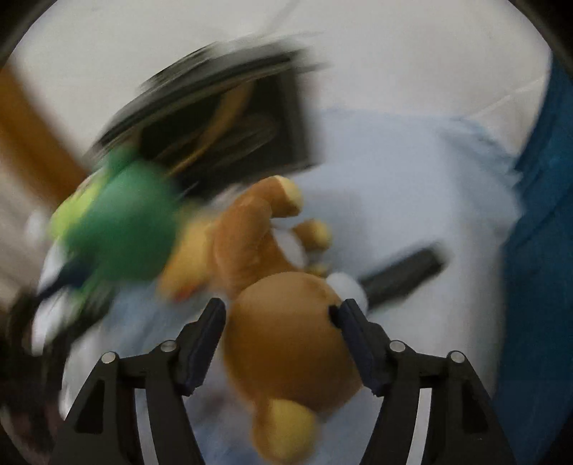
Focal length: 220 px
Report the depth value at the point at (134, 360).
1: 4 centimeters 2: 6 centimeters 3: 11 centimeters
2
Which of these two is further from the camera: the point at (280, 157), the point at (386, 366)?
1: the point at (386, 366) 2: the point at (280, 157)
2
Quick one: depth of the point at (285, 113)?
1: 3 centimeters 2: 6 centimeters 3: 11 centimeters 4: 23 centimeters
4
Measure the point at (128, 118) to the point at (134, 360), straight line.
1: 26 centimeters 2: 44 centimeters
1
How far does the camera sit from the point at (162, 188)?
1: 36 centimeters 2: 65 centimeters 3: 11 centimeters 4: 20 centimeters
4
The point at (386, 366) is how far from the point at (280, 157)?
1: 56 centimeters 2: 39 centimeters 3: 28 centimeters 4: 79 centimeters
3
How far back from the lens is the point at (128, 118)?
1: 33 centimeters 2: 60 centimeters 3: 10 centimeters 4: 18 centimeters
4
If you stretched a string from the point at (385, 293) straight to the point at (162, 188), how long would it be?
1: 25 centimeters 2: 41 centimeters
1
